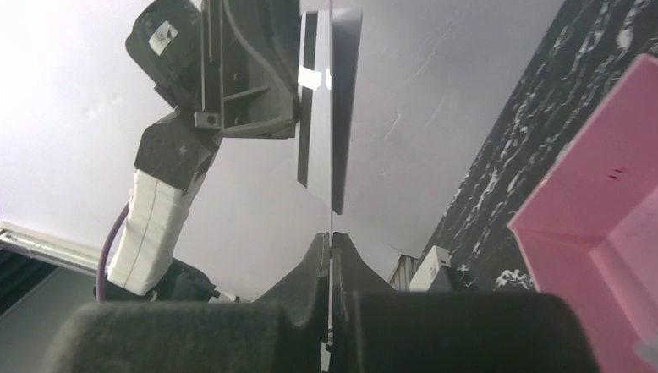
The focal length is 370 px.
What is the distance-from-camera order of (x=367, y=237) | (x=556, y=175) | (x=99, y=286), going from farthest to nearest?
(x=367, y=237), (x=99, y=286), (x=556, y=175)

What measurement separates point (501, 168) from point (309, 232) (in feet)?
1.408

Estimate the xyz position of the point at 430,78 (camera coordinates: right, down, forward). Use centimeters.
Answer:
(17.0, -18.2, 61.5)

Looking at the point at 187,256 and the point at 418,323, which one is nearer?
the point at 418,323

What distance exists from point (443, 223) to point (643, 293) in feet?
1.344

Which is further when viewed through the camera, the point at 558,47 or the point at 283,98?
the point at 558,47

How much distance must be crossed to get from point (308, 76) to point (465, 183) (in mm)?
502

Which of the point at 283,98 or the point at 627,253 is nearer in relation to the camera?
the point at 283,98

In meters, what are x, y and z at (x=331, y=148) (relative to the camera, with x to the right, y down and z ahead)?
(0.001, -0.017, 0.161)

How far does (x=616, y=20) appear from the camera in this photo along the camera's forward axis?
37.2 cm

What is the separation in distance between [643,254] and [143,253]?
18.48 inches

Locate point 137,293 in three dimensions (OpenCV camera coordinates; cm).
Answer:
(-23.5, 13.1, 45.1)

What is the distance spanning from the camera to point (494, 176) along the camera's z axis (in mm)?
523

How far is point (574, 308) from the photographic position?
0.239 metres

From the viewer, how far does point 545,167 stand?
40.9 centimetres

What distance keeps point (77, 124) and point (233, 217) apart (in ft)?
1.204

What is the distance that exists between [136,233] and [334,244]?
1.182 feet

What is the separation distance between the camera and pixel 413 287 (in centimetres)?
62.8

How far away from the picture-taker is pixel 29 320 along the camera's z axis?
2935mm

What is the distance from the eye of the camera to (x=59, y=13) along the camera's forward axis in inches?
25.80

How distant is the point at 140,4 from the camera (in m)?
0.629

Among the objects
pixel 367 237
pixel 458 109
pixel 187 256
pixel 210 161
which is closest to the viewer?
pixel 210 161

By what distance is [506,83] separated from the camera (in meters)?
0.587
